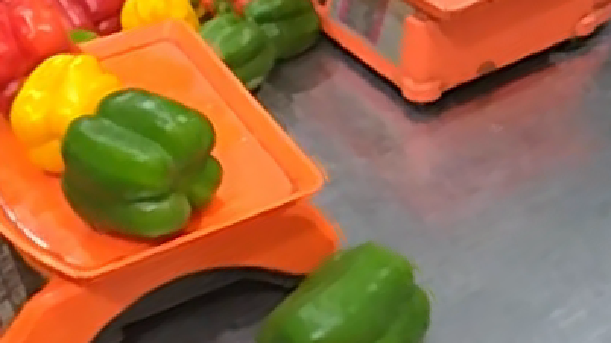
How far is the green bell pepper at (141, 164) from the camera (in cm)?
64.6
